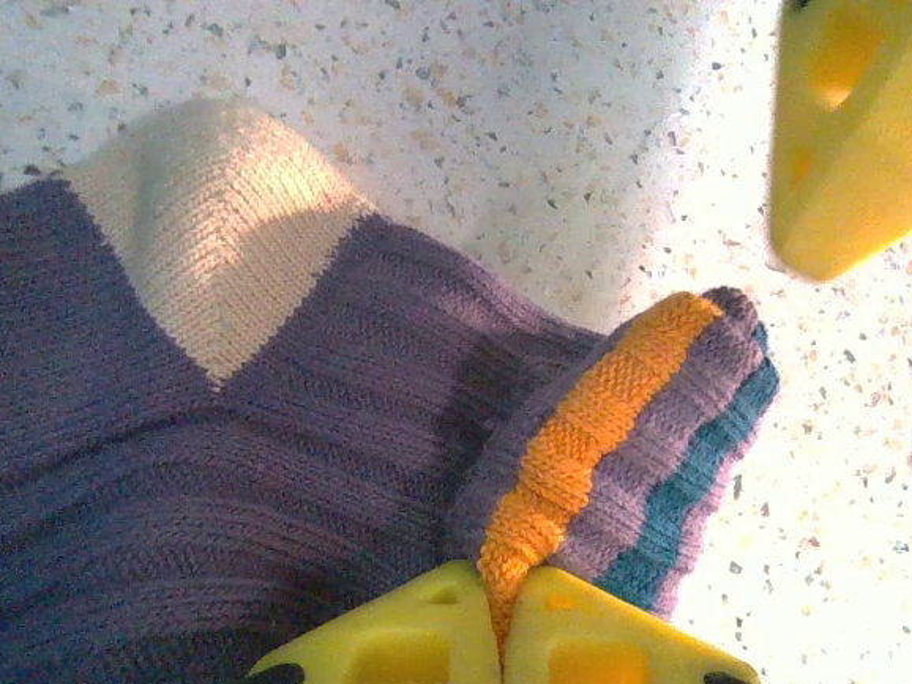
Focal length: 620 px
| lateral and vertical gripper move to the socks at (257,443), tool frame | left: 4 centimeters / up: 2 centimeters |
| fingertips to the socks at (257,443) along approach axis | 1 centimeter |
